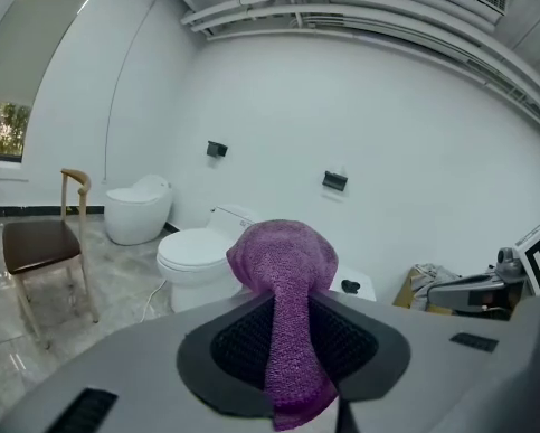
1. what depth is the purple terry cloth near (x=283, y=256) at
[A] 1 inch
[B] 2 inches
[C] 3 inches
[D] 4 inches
[D] 4 inches
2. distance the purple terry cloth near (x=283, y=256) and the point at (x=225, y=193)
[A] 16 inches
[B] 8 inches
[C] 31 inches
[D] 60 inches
[D] 60 inches
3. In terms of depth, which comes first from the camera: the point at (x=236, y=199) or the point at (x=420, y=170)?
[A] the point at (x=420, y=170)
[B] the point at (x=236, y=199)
[A] the point at (x=420, y=170)
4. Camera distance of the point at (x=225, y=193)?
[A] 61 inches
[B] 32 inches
[A] 61 inches
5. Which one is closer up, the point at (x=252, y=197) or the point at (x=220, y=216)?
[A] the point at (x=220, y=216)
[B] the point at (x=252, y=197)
[A] the point at (x=220, y=216)
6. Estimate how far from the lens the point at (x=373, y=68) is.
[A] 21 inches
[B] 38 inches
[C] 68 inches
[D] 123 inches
[B] 38 inches
